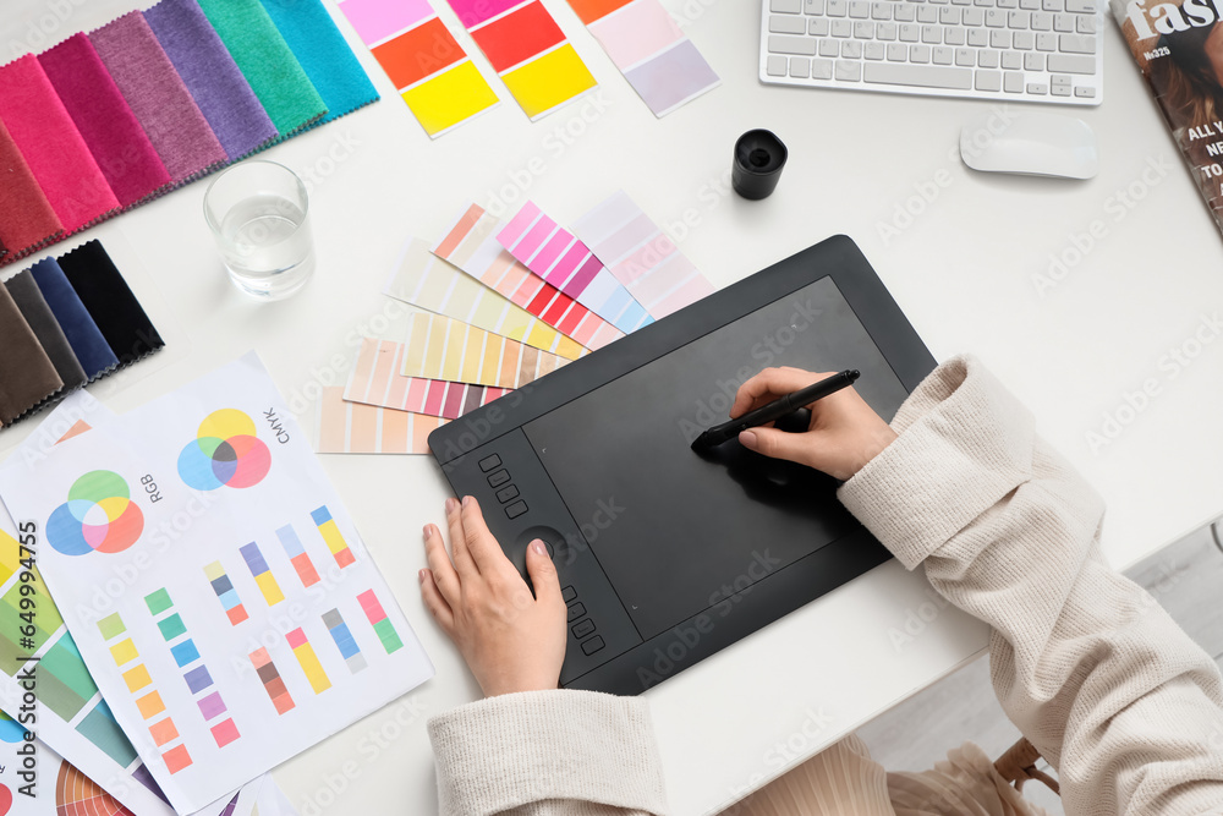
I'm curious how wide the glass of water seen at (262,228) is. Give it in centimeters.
Approximately 7.4 centimeters.
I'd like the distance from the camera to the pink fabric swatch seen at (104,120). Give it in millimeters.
Approximately 955 millimeters.
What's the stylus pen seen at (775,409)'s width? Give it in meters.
Approximately 0.014 meters.
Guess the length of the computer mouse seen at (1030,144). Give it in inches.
Approximately 4.5 inches.
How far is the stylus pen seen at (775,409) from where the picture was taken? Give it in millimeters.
Approximately 888 millimeters.
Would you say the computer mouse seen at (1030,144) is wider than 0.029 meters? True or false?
True.
